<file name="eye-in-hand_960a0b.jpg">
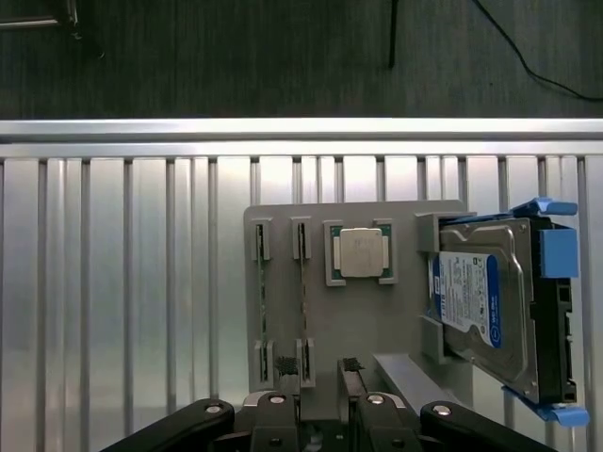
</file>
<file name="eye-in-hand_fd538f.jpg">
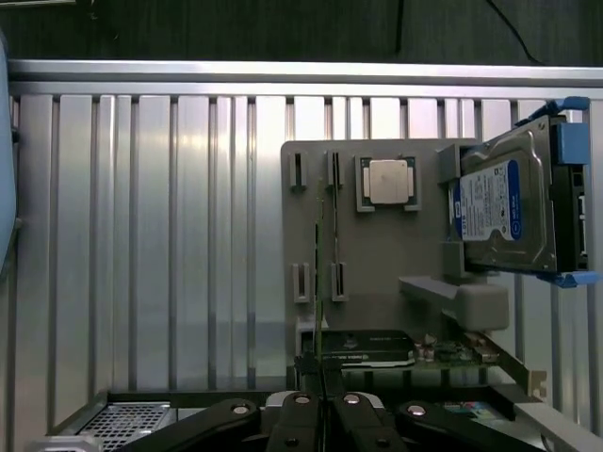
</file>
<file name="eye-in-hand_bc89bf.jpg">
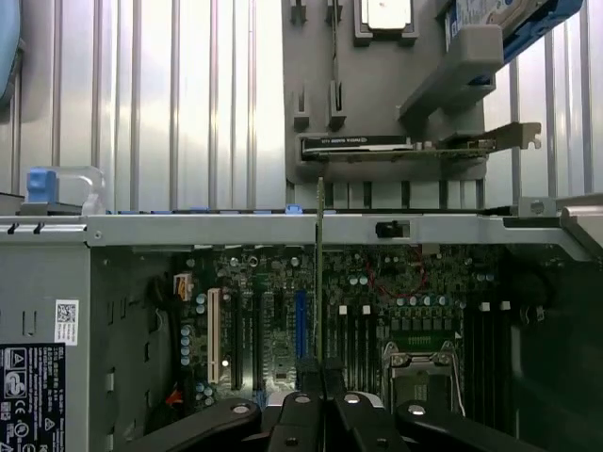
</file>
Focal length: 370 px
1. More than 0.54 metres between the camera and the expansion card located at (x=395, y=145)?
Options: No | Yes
No
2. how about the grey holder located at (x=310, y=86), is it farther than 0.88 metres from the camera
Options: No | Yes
No
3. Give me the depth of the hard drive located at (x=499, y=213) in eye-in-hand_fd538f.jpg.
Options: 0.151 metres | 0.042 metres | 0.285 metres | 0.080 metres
0.285 metres
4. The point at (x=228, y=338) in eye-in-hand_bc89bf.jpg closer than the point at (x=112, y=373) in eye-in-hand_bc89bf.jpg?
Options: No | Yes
No
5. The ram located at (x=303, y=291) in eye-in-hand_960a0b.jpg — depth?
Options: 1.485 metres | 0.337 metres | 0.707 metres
0.337 metres
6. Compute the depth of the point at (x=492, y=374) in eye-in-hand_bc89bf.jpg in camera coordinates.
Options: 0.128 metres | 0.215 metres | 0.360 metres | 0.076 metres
0.360 metres
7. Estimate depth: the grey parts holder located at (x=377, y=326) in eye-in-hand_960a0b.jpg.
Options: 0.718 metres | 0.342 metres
0.342 metres
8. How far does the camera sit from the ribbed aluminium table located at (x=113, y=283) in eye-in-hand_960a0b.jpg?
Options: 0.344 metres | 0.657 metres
0.344 metres
